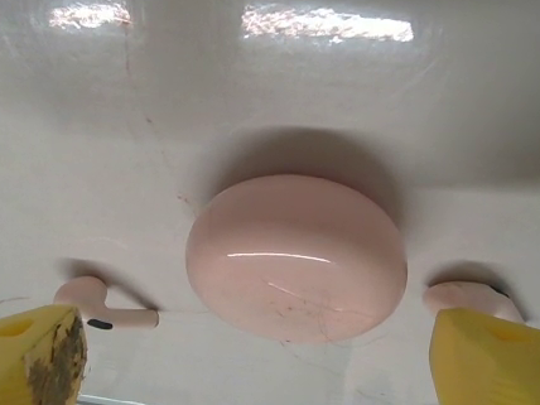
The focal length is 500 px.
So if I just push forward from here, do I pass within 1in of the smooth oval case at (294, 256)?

yes

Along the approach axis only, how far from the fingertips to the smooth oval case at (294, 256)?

approx. 0.008m

